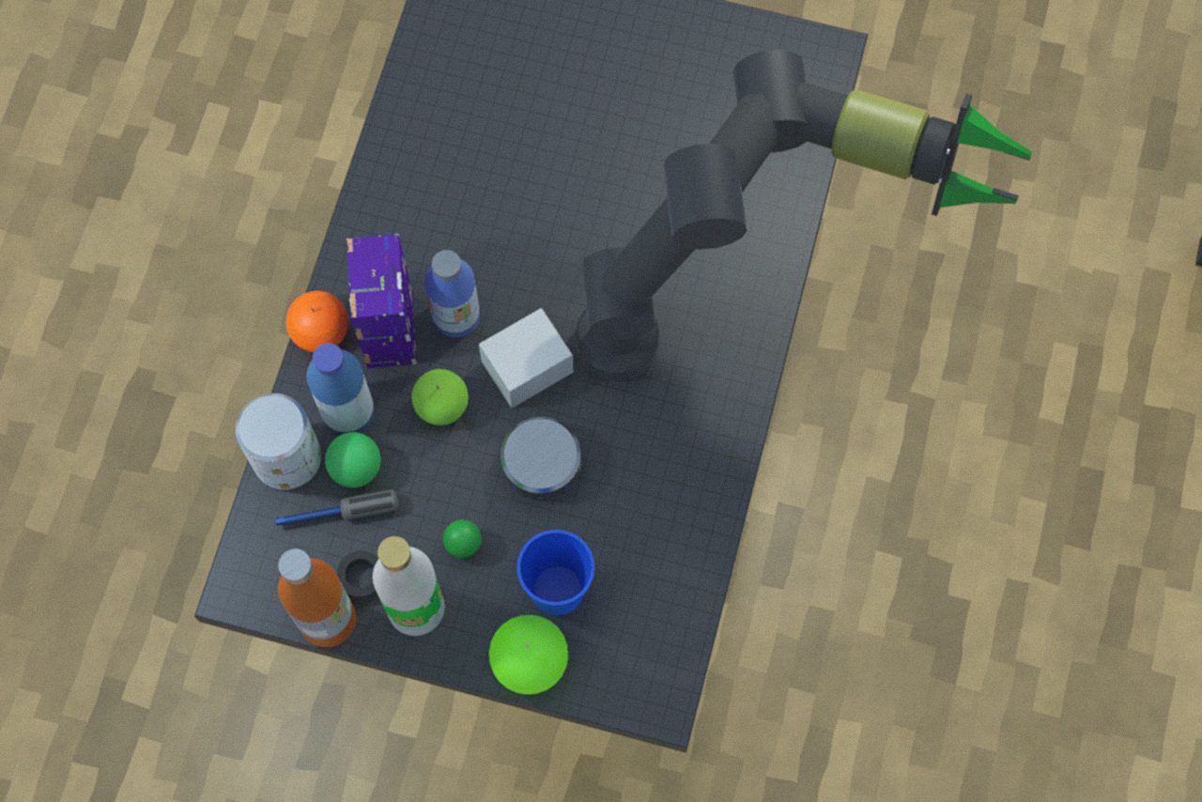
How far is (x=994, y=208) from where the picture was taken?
3.06m

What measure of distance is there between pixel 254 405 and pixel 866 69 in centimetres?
150.1

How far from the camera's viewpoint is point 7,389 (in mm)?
2957

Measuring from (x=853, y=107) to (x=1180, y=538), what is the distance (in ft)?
4.36

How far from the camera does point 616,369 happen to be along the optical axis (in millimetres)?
2078

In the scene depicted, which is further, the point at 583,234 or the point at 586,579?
the point at 583,234

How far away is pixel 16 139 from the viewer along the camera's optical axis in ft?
10.16

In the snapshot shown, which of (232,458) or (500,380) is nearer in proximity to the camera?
(500,380)

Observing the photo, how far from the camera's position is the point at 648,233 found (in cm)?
184.3

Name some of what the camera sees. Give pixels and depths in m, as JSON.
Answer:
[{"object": "box", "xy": [526, 358], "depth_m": 2.059}]

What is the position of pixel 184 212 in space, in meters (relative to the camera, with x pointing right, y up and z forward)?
(-0.659, 0.298, 3.055)

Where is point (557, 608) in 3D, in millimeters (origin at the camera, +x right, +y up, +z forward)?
(-44, -210, 1956)

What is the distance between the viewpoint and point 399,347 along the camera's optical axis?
2064mm

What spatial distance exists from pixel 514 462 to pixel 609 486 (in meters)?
0.11

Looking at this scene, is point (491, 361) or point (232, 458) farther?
point (232, 458)

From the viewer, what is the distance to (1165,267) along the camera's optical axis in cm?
302.6

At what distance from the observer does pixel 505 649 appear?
1943 millimetres

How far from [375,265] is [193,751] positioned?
1077 mm
